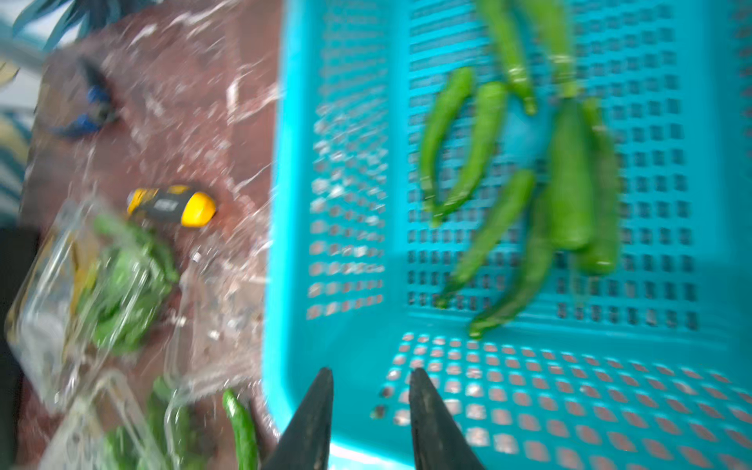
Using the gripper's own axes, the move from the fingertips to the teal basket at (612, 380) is 0.123 m right, 0.035 m down and 0.026 m forward.
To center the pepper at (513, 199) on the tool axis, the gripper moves 0.090 m right and 0.030 m up.
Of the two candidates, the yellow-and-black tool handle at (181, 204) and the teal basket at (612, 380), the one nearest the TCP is the teal basket.
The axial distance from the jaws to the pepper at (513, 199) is 0.096 m.
